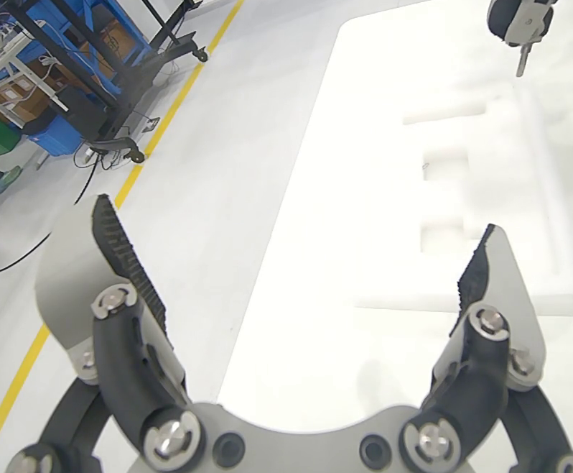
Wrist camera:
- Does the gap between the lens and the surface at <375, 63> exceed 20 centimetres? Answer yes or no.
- Yes.
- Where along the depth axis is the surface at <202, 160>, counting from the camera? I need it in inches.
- About 69.3 inches.
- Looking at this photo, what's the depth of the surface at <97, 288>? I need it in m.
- About 0.086 metres.
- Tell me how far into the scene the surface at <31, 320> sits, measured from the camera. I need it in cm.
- About 169.9 centimetres.
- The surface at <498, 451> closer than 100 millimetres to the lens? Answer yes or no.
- No.
